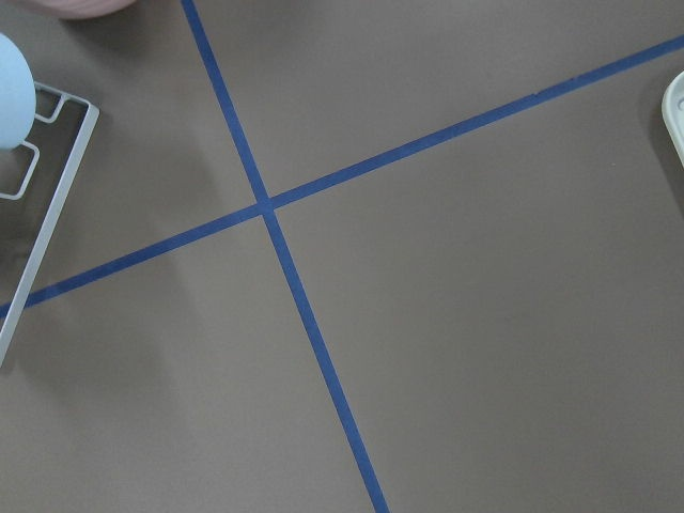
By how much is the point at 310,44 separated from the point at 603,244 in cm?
28.2

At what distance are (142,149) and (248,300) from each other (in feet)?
0.498

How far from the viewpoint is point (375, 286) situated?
1.285 feet

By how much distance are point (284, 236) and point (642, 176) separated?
0.286m

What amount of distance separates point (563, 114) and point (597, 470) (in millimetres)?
277

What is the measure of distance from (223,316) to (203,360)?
38 mm

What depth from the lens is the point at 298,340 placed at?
0.391 metres

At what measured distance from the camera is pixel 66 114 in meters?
0.406

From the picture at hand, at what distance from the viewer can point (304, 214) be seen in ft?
1.304

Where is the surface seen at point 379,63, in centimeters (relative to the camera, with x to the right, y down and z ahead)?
(3.0, -15.9, 40.3)

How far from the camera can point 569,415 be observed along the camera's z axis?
0.380 meters

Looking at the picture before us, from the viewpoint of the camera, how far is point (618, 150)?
0.392 meters

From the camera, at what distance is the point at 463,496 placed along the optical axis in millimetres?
379

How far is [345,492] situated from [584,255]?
10.24 inches

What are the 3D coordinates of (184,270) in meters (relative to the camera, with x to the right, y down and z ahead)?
(-0.127, 0.009, 0.398)

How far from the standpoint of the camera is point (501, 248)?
0.390 metres

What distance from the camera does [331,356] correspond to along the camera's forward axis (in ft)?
1.276

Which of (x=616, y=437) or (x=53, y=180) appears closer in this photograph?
(x=616, y=437)

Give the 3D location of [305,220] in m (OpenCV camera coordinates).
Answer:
(-0.030, -0.031, 0.397)
